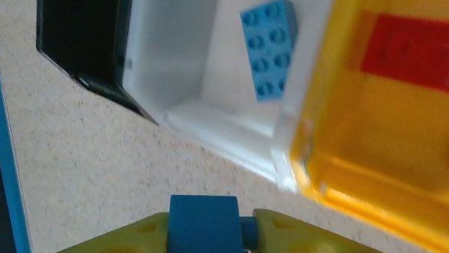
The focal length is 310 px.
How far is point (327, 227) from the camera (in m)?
0.219
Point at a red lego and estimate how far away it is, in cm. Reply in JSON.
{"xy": [411, 59], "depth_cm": 15.5}
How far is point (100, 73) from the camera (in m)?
0.289
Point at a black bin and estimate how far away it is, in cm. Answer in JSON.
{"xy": [84, 1], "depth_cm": 27.7}
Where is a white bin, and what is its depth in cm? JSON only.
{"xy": [185, 16], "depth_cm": 21.6}
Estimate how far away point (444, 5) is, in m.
0.160
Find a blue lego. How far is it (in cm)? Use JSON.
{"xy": [204, 244], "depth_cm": 7.4}
